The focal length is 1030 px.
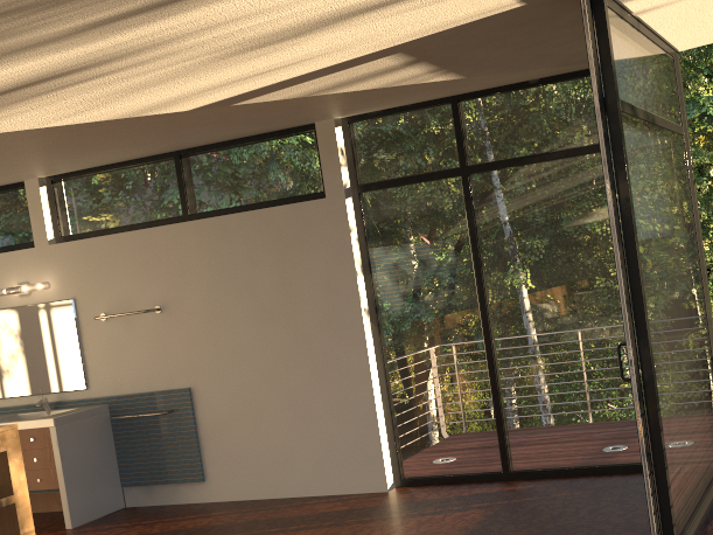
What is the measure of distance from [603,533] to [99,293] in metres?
4.31

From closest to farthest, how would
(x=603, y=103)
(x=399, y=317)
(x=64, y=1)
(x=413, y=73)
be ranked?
(x=64, y=1), (x=603, y=103), (x=413, y=73), (x=399, y=317)

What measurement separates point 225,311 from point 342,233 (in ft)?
3.49

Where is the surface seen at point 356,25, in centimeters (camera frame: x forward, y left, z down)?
(401, -1, -92)

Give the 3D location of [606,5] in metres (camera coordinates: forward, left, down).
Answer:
(4.32, -1.06, -1.11)

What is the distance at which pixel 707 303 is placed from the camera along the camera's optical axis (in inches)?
229

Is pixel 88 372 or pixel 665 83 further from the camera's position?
pixel 88 372

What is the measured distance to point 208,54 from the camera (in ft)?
12.9

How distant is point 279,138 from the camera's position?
7.14 metres

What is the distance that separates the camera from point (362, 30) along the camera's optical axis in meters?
4.10

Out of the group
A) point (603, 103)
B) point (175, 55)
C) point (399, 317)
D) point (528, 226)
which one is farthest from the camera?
point (399, 317)

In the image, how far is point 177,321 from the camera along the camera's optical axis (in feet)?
24.6

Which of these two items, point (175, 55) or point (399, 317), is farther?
point (399, 317)

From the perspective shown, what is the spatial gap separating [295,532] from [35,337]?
297cm

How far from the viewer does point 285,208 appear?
7.05m

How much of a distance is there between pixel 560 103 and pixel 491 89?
456mm

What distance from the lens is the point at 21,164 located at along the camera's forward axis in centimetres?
622

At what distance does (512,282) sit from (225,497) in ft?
8.59

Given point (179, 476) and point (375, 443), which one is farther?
point (179, 476)

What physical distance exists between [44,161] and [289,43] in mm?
2797

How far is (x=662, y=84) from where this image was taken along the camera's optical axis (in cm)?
535

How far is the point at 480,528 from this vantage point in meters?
5.48

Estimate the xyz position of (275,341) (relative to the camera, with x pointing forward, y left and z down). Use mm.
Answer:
(7150, 537, 506)
